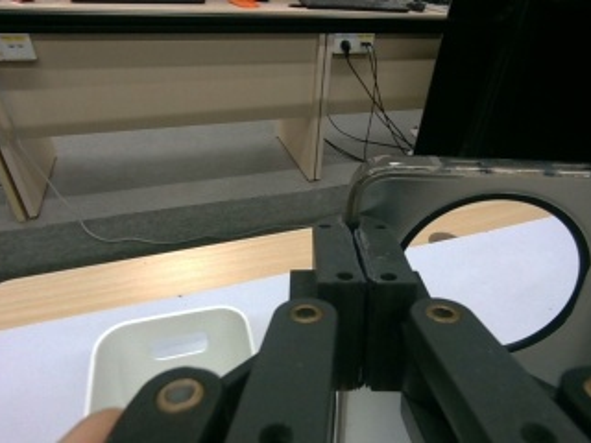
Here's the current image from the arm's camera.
- is point (488, 218) behind point (12, 78) depth-wise
Return a boolean.
= False
- point (139, 279) or point (588, 320) nearer to camera
= point (588, 320)
- Compute the depth of point (436, 43) in camera coordinates. (Unit: m)
= 1.679
